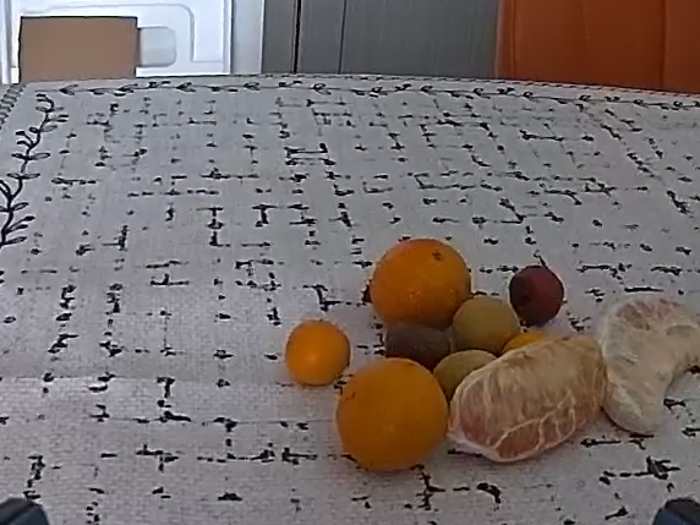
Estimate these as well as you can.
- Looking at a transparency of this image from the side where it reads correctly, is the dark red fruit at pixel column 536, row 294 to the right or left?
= right
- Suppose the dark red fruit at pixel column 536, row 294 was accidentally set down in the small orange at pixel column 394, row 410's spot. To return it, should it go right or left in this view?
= right
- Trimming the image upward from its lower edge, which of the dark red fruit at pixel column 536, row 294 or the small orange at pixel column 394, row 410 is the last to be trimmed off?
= the dark red fruit
